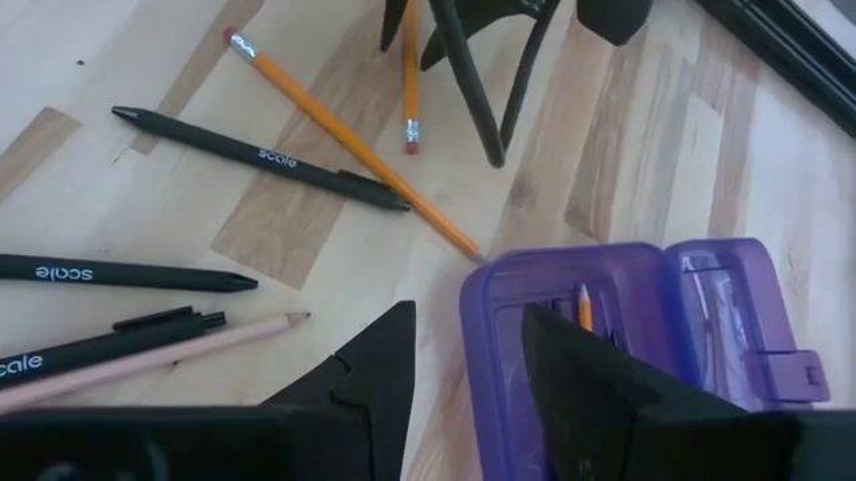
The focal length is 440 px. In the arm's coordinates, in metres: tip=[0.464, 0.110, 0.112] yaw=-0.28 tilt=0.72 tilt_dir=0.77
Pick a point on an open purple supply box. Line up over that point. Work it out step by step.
Open purple supply box: at (603, 314)
Where the gripper would land: (353, 335)
Gap right in the image ≈ 0.163 m
Gap up in the image ≈ 0.016 m
Image right, in the arm's axes = (cos(yaw), sin(yaw)) = (cos(-0.28), sin(-0.28)) = (0.961, -0.276)
Image up, in the arm's axes = (-sin(yaw), cos(yaw)) = (0.276, 0.961)
Move = gap right · image right + gap up · image up = 0.163 · (0.961, -0.276) + 0.016 · (0.276, 0.961) = (0.161, -0.030) m
Goal = tip + move = (0.464, 0.110) + (0.161, -0.030) = (0.625, 0.080) m
Distance to move = √(0.161² + (-0.030)²) = 0.164 m
Already lined up (within 0.02 m)? 0.164 ≥ 0.02, so no
